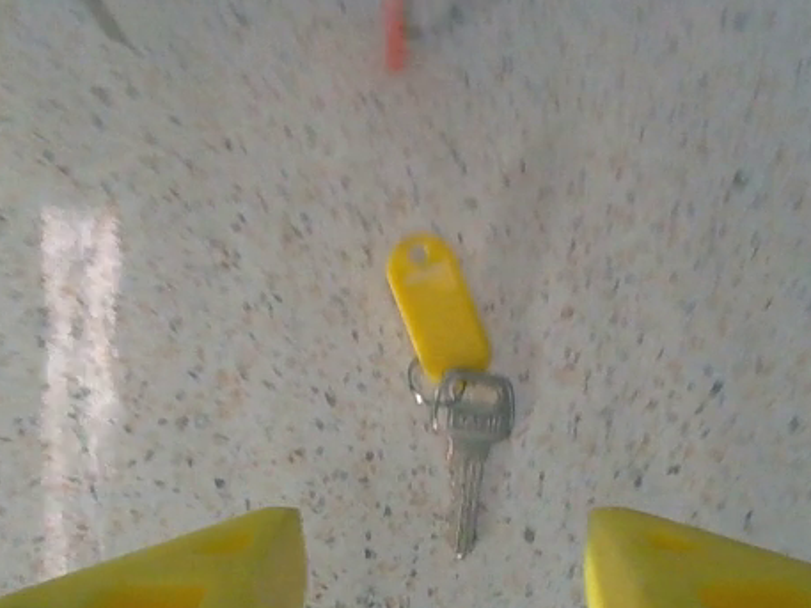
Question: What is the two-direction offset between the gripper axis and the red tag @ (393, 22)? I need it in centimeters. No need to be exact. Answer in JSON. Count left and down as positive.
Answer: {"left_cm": 2, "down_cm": -5}

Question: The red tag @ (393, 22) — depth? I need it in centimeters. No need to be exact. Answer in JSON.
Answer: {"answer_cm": 24}

